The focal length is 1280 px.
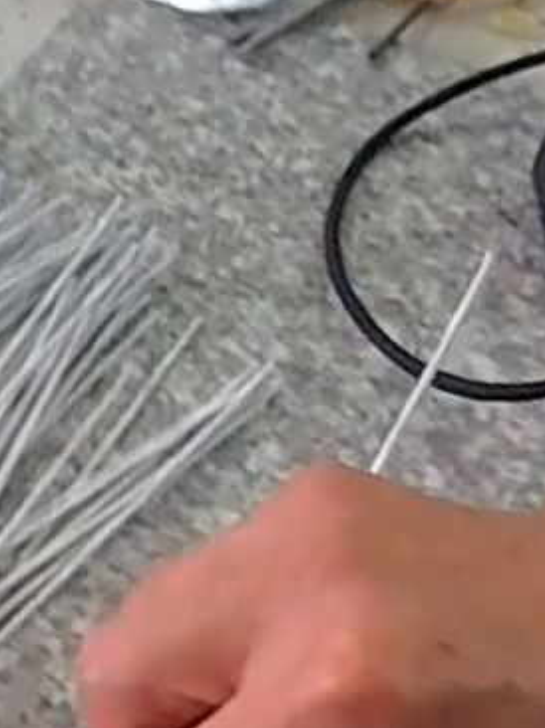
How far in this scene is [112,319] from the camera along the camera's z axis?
0.412m

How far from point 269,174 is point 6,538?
18.9cm

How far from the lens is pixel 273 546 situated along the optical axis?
25.5 cm

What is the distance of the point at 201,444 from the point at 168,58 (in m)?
0.200

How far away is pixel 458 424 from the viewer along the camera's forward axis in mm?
405

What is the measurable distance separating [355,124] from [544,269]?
98 millimetres

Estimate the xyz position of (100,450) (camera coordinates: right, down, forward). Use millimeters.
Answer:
(-52, 26, 379)

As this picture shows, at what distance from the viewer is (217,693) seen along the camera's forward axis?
0.248 metres

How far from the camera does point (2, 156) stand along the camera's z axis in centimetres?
46.3

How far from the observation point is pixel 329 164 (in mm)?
485

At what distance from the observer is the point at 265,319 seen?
1.395 ft

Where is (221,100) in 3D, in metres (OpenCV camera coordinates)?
(-0.020, -0.104, 0.502)

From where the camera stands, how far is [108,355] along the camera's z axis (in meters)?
0.403

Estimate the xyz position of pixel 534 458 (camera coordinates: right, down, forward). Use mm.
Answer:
(79, 29, 403)

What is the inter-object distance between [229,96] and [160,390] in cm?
15.4

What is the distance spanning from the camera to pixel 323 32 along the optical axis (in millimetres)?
543

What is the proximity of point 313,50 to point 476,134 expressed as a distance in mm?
78

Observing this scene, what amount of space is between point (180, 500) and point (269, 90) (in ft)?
0.668
